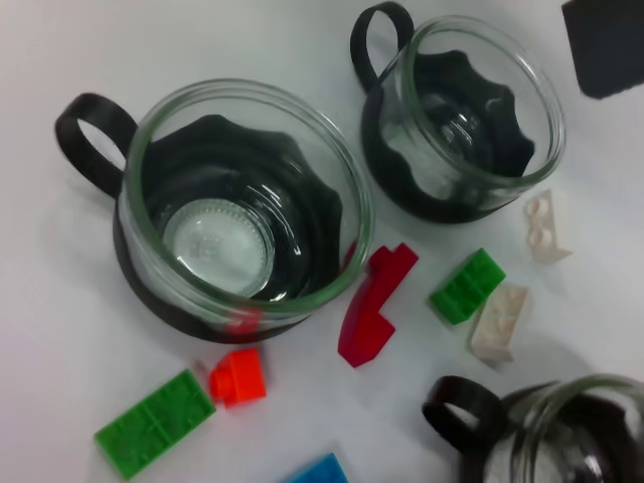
**Question:** How much is the width of the white block located at <546, 210>, in cm? Leave out the unit.
**Answer:** 1.9

**Question:** How long is the white block located at <546, 210>, measured along its longest visible side, in cm? Leave out the unit.
**Answer:** 3.5

**Question:** distance camera the white block located at <546, 210>
In cm, please. Leave out the unit.
**Answer:** 29.4

